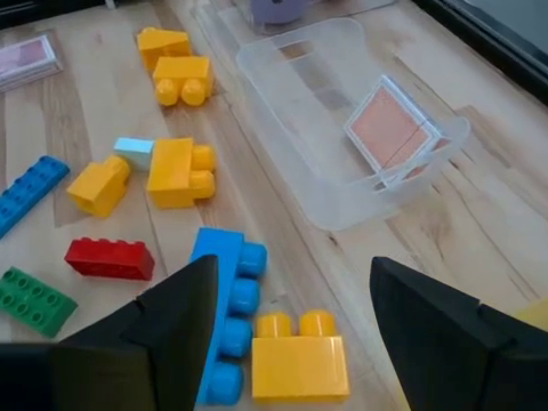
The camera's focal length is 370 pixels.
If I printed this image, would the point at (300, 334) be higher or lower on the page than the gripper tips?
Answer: Lower.
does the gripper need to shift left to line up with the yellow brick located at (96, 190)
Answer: Yep.
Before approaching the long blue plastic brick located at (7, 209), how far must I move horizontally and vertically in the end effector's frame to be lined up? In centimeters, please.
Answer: 25.4 cm to the left and 7.0 cm down.
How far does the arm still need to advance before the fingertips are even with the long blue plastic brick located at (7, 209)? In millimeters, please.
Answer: About 234 mm.
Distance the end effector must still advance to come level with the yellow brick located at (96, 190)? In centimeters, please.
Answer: About 22.8 cm.
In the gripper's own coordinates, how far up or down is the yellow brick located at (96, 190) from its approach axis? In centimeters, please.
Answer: 4.9 cm down.
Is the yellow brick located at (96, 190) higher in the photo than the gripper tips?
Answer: Yep.
